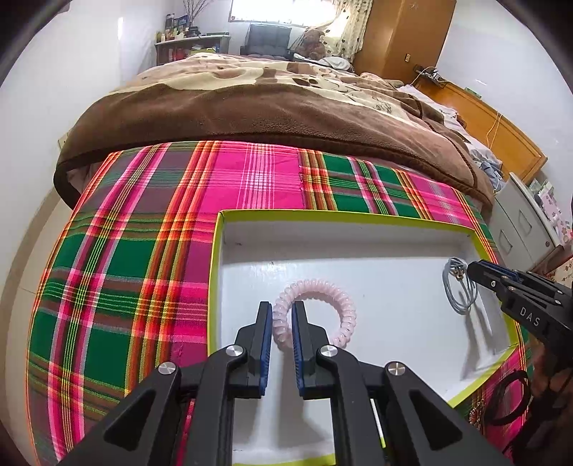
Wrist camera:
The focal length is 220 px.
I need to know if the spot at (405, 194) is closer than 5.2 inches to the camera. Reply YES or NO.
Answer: NO
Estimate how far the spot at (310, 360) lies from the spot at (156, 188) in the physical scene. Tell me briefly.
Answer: Looks like 8.0 inches.
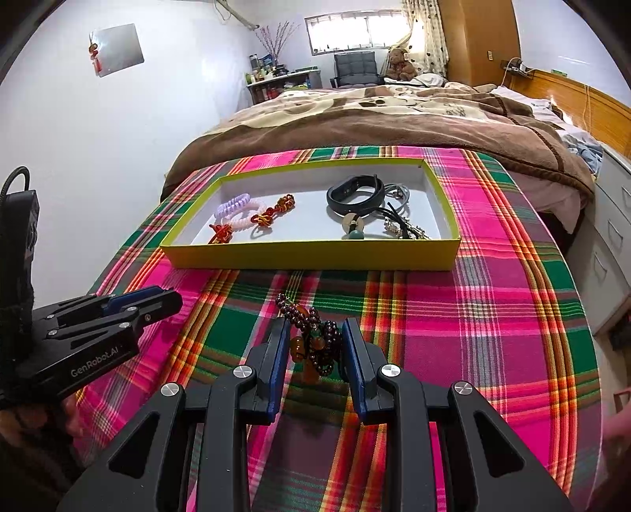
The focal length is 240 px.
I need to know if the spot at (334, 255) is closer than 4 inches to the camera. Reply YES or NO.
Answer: NO
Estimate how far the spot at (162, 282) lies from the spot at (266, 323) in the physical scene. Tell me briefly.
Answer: Looks like 5.7 inches.
